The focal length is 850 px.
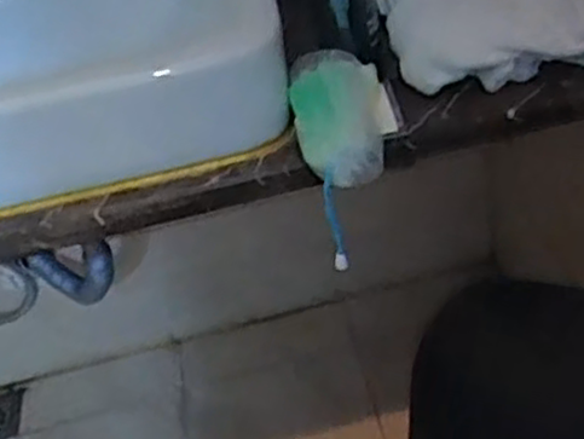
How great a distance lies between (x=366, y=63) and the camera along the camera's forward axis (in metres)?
0.74

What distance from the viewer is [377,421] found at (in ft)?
4.17

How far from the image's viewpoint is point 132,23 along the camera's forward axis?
0.93 m

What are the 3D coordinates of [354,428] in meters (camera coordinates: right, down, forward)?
(0.097, 0.317, 1.278)

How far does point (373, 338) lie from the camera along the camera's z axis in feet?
4.84

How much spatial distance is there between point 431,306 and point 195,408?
0.44m

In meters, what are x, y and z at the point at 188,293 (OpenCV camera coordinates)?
(-0.165, 0.119, 1.392)

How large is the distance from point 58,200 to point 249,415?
74.2 cm

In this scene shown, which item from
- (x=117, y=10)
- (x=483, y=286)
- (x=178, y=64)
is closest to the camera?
(x=483, y=286)

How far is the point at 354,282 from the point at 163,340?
1.114ft

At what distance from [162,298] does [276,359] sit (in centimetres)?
21.2

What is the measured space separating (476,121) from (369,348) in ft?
2.72

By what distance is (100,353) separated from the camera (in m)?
1.47

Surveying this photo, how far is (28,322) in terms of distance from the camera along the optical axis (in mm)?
1398

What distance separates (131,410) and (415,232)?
22.05 inches

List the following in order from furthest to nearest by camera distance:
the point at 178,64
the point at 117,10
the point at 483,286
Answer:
the point at 117,10 > the point at 178,64 > the point at 483,286

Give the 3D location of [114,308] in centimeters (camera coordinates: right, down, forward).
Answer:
(-28.3, 14.4, 139.6)

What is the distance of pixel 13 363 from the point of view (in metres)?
1.47

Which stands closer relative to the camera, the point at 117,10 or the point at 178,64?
the point at 178,64

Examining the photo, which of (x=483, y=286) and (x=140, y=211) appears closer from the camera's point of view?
(x=483, y=286)

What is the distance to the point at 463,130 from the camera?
70.8 cm

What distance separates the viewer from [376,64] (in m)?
0.75
